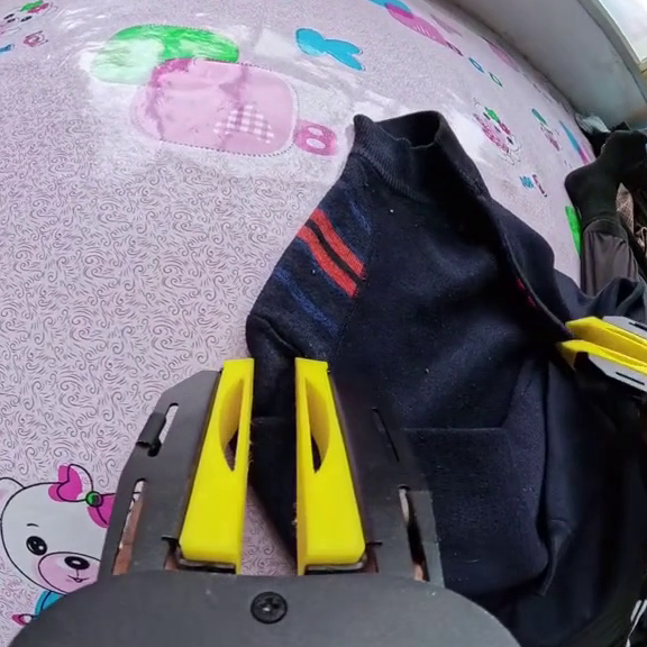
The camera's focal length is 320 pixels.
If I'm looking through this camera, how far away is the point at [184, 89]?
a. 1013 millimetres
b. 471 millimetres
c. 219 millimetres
c
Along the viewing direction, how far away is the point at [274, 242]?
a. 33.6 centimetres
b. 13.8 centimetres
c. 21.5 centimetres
c
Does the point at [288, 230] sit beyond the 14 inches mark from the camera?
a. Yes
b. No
b
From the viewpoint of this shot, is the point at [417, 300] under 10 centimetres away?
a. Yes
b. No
b
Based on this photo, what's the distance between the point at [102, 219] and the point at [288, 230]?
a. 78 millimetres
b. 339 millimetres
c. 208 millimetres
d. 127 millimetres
d
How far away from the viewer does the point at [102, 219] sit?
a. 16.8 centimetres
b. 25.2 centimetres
a
